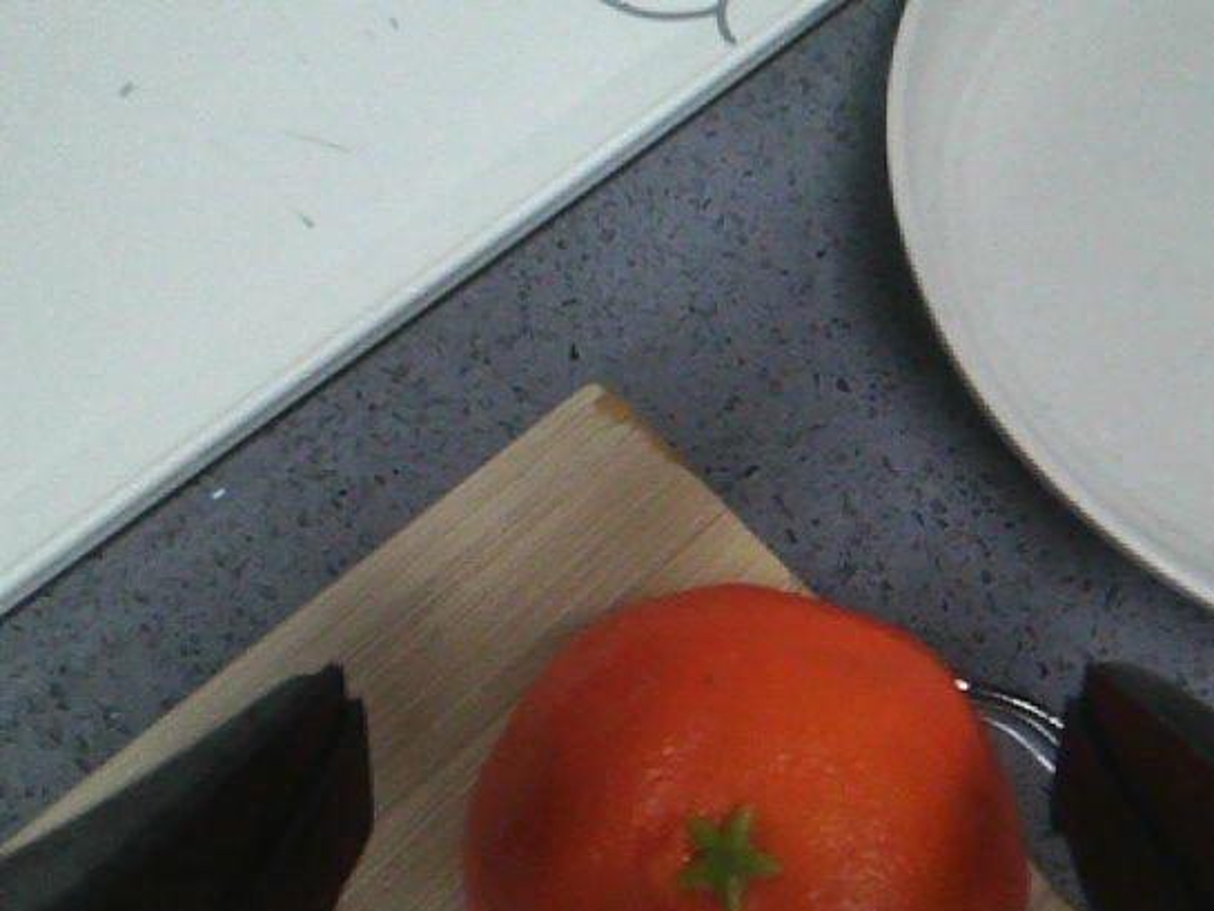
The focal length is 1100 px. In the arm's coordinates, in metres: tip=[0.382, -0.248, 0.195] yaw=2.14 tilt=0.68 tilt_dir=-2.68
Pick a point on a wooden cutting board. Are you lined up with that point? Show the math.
Wooden cutting board: at (586, 517)
Spot straight below the gripper: (709, 802)
Error right in the picture ~ -0.015 m
Error up in the picture ~ 0.047 m
Picture right, in the arm's axes = (cos(yaw), sin(yaw)) = (cos(2.14), sin(2.14)) = (-0.539, 0.842)
Picture up, in the arm's axes = (-sin(yaw), cos(yaw)) = (-0.842, -0.539)
Move = error right * picture right + error up * picture up = -0.015 * (-0.539, 0.842) + 0.047 * (-0.842, -0.539) = (-0.031, -0.038) m
Target = tip + move = (0.382, -0.248) + (-0.031, -0.038) = (0.351, -0.286) m
Length of the move = sqrt((-0.031)**2 + (-0.038)**2) = 0.049 m
Lined up (within 0.02 m)? 0.049 >= 0.02, so no
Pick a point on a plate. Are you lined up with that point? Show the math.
Plate: at (1161, 199)
Spot straight below the gripper: (709, 802)
Error right in the picture ~ 0.097 m
Error up in the picture ~ 0.124 m
Picture right, in the arm's axes = (cos(yaw), sin(yaw)) = (cos(2.14), sin(2.14)) = (-0.539, 0.842)
Picture up, in the arm's axes = (-sin(yaw), cos(yaw)) = (-0.842, -0.539)
Move = error right * picture right + error up * picture up = 0.097 * (-0.539, 0.842) + 0.124 * (-0.842, -0.539) = (-0.157, 0.015) m
Target = tip + move = (0.382, -0.248) + (-0.157, 0.015) = (0.225, -0.233) m
Length of the move = sqrt((-0.157)**2 + 0.015**2) = 0.158 m
Lined up (within 0.02 m)? 0.158 >= 0.02, so no
